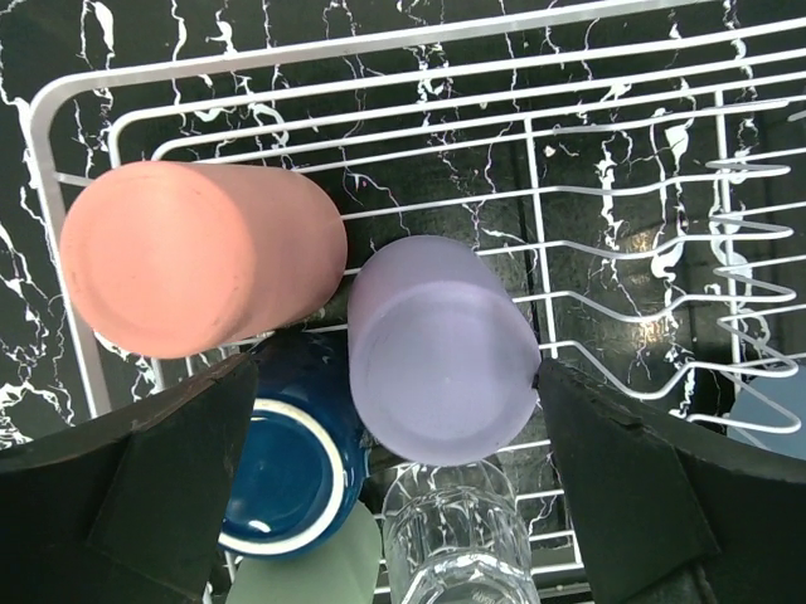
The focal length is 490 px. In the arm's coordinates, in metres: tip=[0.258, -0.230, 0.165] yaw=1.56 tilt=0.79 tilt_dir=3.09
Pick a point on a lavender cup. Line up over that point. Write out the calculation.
Lavender cup: at (441, 352)
Where the gripper would land: (398, 369)
Gap right in the image: about 0.013 m
Gap up in the image: about 0.005 m
Image right, in the arm's axes = (cos(yaw), sin(yaw)) = (cos(1.56), sin(1.56)) = (0.011, 1.000)
Image up, in the arm's axes = (-sin(yaw), cos(yaw)) = (-1.000, 0.011)
Move = gap right * image right + gap up * image up = 0.013 * (0.011, 1.000) + 0.005 * (-1.000, 0.011) = (-0.005, 0.013) m
Target = tip + move = (0.258, -0.230) + (-0.005, 0.013) = (0.253, -0.217) m
Length of the move = sqrt((-0.005)^2 + 0.013^2) = 0.014 m
Lined up to begin with (within 0.02 m)? 0.014 < 0.02, so yes
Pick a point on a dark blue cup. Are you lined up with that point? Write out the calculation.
Dark blue cup: at (296, 473)
Where the gripper would land: (398, 369)
Gap right in the image: about -0.040 m
Gap up in the image: about -0.055 m
Image right, in the arm's axes = (cos(yaw), sin(yaw)) = (cos(1.56), sin(1.56)) = (0.011, 1.000)
Image up, in the arm's axes = (-sin(yaw), cos(yaw)) = (-1.000, 0.011)
Move = gap right * image right + gap up * image up = -0.040 * (0.011, 1.000) + (-0.055) * (-1.000, 0.011) = (0.055, -0.041) m
Target = tip + move = (0.258, -0.230) + (0.055, -0.041) = (0.313, -0.271) m
Length of the move = sqrt(0.055^2 + (-0.041)^2) = 0.069 m
Lined up (within 0.02 m)? 0.069 >= 0.02, so no
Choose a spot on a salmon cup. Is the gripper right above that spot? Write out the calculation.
Salmon cup: at (202, 258)
Where the gripper would land: (398, 369)
Gap right in the image: about -0.059 m
Gap up in the image: about 0.032 m
Image right, in the arm's axes = (cos(yaw), sin(yaw)) = (cos(1.56), sin(1.56)) = (0.011, 1.000)
Image up, in the arm's axes = (-sin(yaw), cos(yaw)) = (-1.000, 0.011)
Move = gap right * image right + gap up * image up = -0.059 * (0.011, 1.000) + 0.032 * (-1.000, 0.011) = (-0.033, -0.059) m
Target = tip + move = (0.258, -0.230) + (-0.033, -0.059) = (0.225, -0.289) m
Length of the move = sqrt((-0.033)^2 + (-0.059)^2) = 0.068 m
Lined up (within 0.02 m)? 0.068 >= 0.02, so no
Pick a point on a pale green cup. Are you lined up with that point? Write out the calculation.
Pale green cup: at (310, 573)
Where the gripper would land: (398, 369)
Gap right in the image: about -0.036 m
Gap up in the image: about -0.107 m
Image right, in the arm's axes = (cos(yaw), sin(yaw)) = (cos(1.56), sin(1.56)) = (0.011, 1.000)
Image up, in the arm's axes = (-sin(yaw), cos(yaw)) = (-1.000, 0.011)
Move = gap right * image right + gap up * image up = -0.036 * (0.011, 1.000) + (-0.107) * (-1.000, 0.011) = (0.107, -0.037) m
Target = tip + move = (0.258, -0.230) + (0.107, -0.037) = (0.365, -0.267) m
Length of the move = sqrt(0.107^2 + (-0.037)^2) = 0.113 m
Lined up (within 0.02 m)? 0.113 >= 0.02, so no
